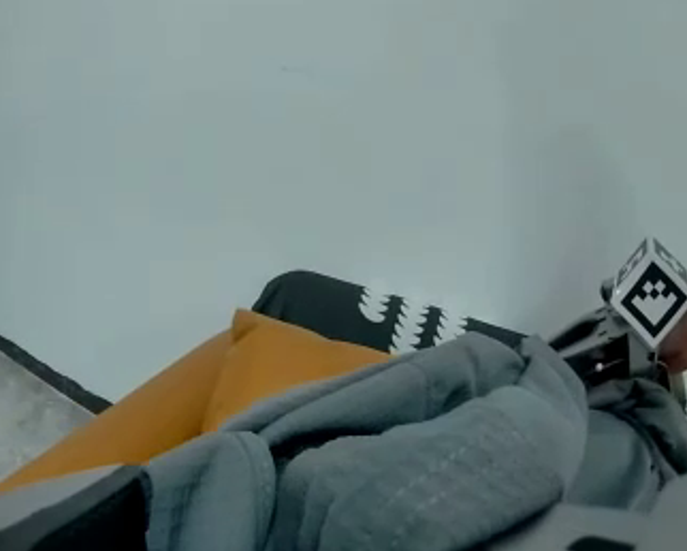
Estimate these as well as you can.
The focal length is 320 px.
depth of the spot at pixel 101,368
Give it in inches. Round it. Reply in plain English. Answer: The range from the camera to the spot at pixel 101,368 is 29 inches.
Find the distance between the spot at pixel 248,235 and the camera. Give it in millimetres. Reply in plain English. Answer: Looking through the camera, the spot at pixel 248,235 is about 671 millimetres away.
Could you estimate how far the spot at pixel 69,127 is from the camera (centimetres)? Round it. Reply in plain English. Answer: In camera coordinates, the spot at pixel 69,127 has a depth of 65 centimetres.
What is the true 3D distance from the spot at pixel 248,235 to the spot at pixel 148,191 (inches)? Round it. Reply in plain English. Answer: A straight line from the spot at pixel 248,235 to the spot at pixel 148,191 would be 11 inches long.
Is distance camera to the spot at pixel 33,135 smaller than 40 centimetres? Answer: No
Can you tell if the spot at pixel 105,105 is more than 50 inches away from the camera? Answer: No
